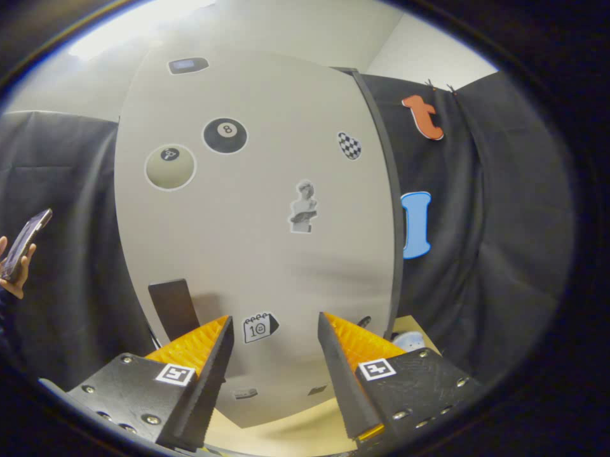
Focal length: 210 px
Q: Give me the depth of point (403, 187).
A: Around 0.868 m.
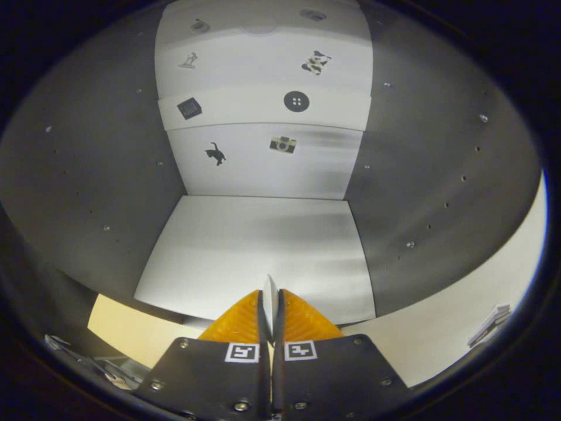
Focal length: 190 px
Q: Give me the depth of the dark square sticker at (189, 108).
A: Around 0.290 m.
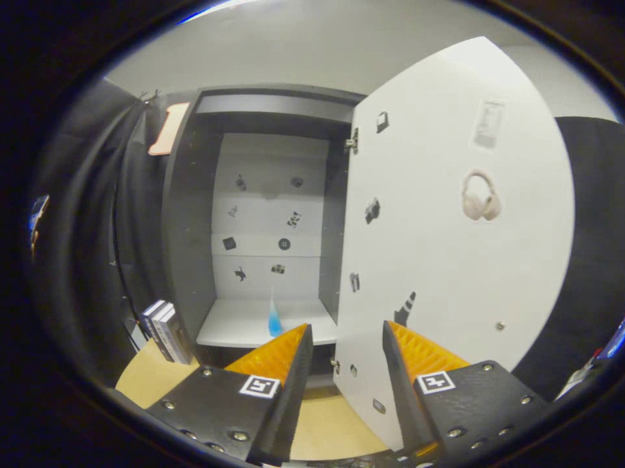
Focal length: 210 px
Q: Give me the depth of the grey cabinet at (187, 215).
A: Around 0.492 m.
